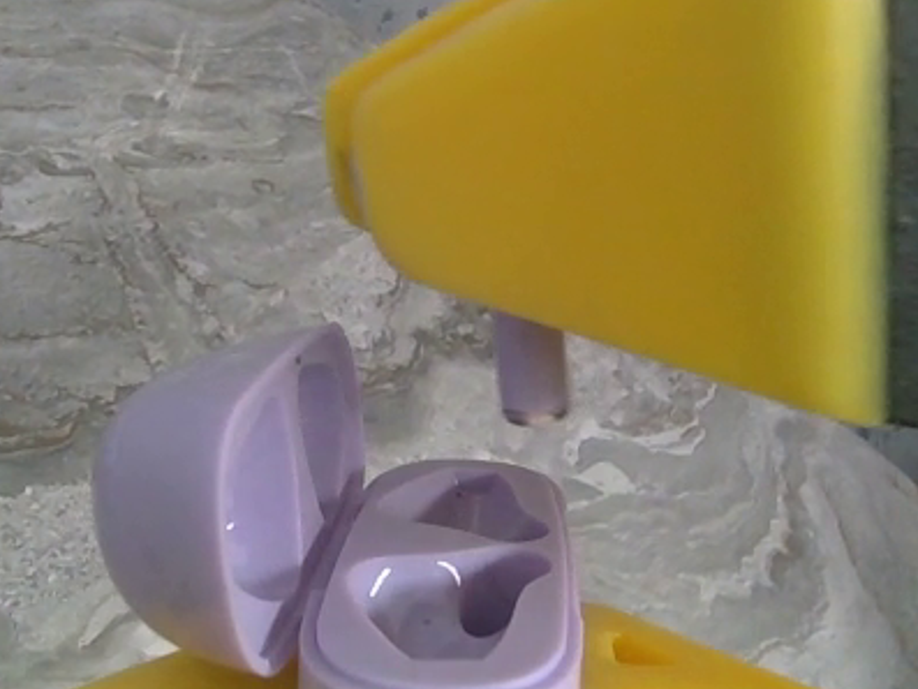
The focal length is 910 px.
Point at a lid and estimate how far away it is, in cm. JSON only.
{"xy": [227, 491], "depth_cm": 6.0}
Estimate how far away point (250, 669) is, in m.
0.063
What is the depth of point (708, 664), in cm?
7.3
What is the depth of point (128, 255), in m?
0.402
